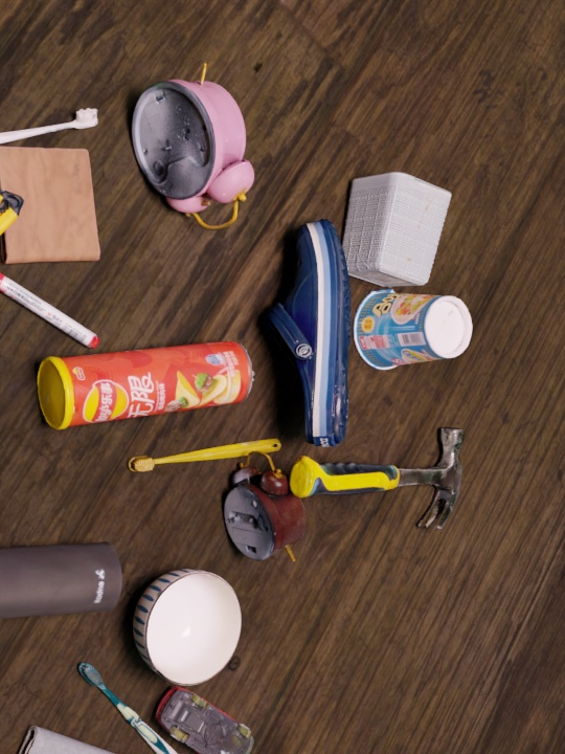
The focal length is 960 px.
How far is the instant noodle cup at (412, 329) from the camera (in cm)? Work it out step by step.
Edges: (352, 329), (472, 329)
Real size across the line of sight ≈ 14.0 cm
Apparent size = 472 - 352 = 120 px
Depth = focal length × real size / apparent size = 960 × 14.0 / 120 = 112.0 cm
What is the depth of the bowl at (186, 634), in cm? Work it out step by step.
Edges: (186, 569), (186, 686)
Real size across the line of sight ≈ 12.2 cm
Apparent size = 686 - 569 = 117 px
Depth = focal length × real size / apparent size = 960 × 12.2 / 117 = 100.1 cm
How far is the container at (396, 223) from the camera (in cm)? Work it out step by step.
Edges: (396, 172), (396, 286)
Real size across the line of sight ≈ 13.3 cm
Apparent size = 286 - 172 = 114 px
Depth = focal length × real size / apparent size = 960 × 13.3 / 114 = 112.0 cm
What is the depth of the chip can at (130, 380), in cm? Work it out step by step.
Edges: (37, 395), (252, 376)
Real size across the line of sight ≈ 21.9 cm
Apparent size = √((252 - 37)² + (395 - 376)²) = 216 px
Depth = focal length × real size / apparent size = 960 × 21.9 / 216 = 97.3 cm
